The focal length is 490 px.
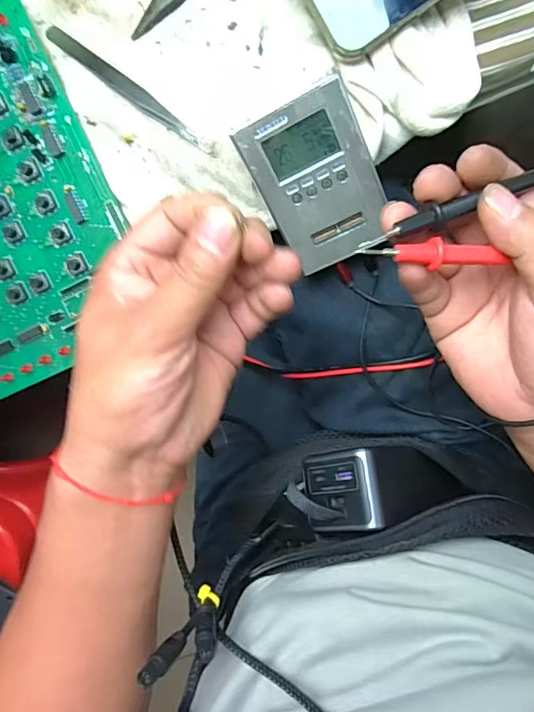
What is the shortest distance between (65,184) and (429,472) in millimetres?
310

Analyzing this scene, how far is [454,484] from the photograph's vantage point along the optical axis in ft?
1.095

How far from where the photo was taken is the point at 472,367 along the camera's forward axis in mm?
262

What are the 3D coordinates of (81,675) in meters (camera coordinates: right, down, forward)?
(-0.094, 0.161, 0.246)

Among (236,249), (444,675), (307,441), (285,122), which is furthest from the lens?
(307,441)

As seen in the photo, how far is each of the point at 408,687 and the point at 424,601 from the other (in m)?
0.043

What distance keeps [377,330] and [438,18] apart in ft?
0.632

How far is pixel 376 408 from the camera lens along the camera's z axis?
376mm

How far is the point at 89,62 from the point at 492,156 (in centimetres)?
25.0

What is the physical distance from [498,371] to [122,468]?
195 mm

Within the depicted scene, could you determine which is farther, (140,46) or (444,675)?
(140,46)

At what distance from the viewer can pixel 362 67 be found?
0.911 feet

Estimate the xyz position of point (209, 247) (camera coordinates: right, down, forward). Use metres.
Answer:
(-0.025, -0.046, 0.207)

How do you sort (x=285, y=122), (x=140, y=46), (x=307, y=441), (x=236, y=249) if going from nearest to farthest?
(x=236, y=249)
(x=285, y=122)
(x=140, y=46)
(x=307, y=441)

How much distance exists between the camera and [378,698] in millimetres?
228

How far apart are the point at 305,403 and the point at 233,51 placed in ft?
0.879

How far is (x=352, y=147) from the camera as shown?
0.280 metres

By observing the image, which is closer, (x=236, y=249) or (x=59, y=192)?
(x=236, y=249)

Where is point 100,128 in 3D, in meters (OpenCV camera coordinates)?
(-0.105, -0.145, 0.308)

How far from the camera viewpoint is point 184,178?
312mm

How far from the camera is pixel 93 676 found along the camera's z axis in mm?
247

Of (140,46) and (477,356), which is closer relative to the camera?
(477,356)

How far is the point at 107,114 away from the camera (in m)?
0.306
